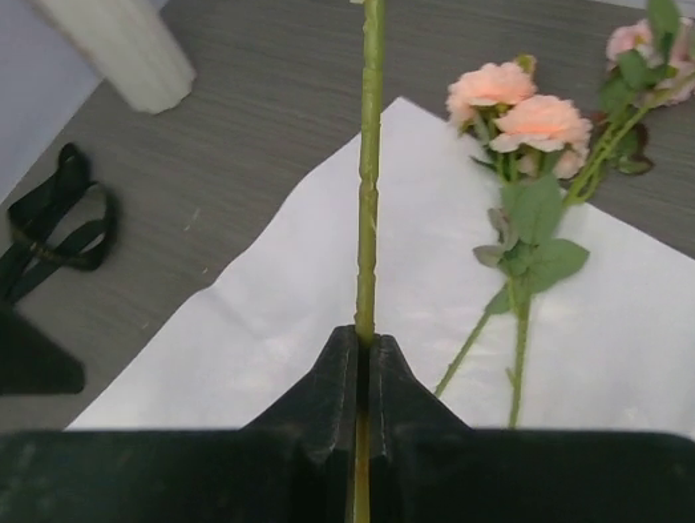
Would the surface at (x=432, y=405) be more than 200 millimeters from the camera in this shot?
[A] No
[B] Yes
A
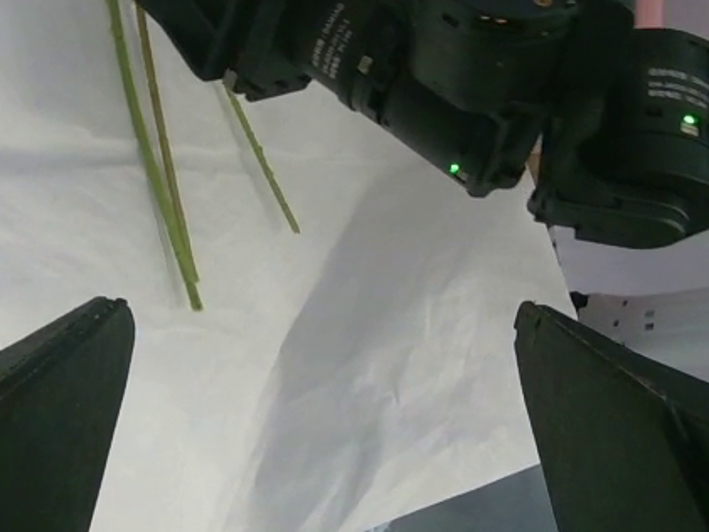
Would the surface at (x=233, y=68) be more than 230 millimeters from the camera in this shot?
[A] No
[B] Yes
B
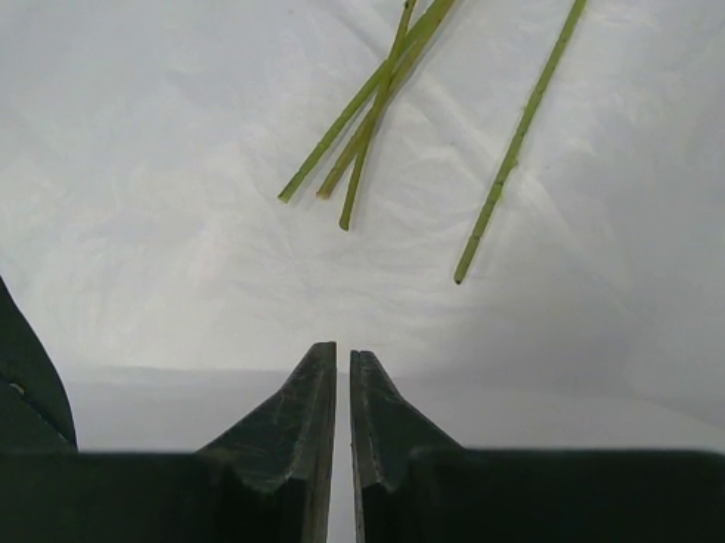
Would the surface at (x=177, y=351) be more than 600 millimeters from the camera in this shot?
[A] Yes
[B] No
B
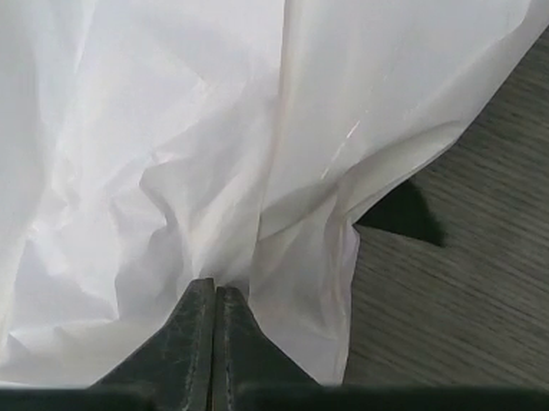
Would the surface at (x=257, y=231) be more than 300 millimeters from the camera in this shot?
[A] Yes
[B] No
B
